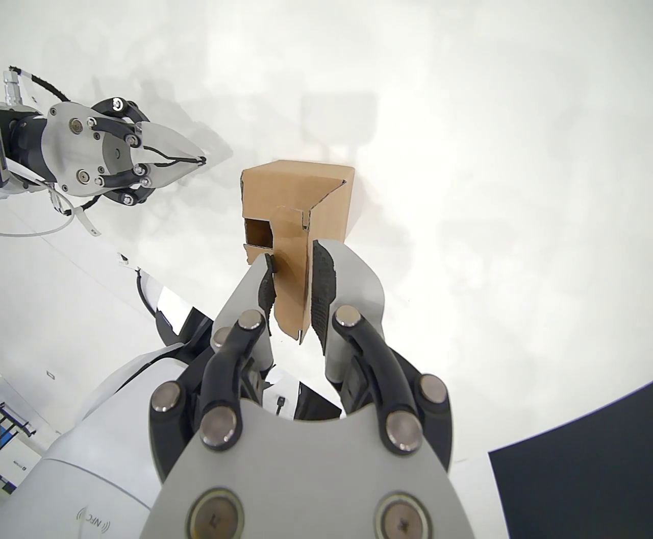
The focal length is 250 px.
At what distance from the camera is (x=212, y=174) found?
274 mm

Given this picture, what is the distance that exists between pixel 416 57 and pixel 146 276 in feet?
4.847

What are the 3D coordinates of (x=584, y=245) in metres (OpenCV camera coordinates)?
(0.261, -0.009, 0.220)

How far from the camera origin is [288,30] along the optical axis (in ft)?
0.662

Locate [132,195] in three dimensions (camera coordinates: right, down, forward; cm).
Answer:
(-16.6, -5.2, 20.9)

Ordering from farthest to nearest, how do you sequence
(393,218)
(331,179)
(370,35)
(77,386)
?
(77,386), (393,218), (370,35), (331,179)

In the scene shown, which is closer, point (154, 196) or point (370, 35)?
point (370, 35)

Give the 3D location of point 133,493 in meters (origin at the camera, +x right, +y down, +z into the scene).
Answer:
(-0.228, 0.292, 0.260)

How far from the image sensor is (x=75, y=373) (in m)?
1.982

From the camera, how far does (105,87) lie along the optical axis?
9.95 inches

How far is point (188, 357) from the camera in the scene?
28.77 inches

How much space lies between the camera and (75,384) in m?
2.072

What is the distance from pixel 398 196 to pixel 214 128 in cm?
20.2

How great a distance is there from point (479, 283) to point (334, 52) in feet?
0.882

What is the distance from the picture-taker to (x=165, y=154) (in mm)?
190

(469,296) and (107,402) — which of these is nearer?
(469,296)

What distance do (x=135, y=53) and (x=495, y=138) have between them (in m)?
0.359

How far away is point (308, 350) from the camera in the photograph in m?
0.364

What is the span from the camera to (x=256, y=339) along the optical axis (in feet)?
0.250

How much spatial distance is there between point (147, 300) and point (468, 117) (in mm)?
1612

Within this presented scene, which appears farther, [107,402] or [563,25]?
[107,402]

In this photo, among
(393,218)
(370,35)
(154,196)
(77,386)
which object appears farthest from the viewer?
(77,386)

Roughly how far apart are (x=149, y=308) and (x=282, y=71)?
1.536 meters
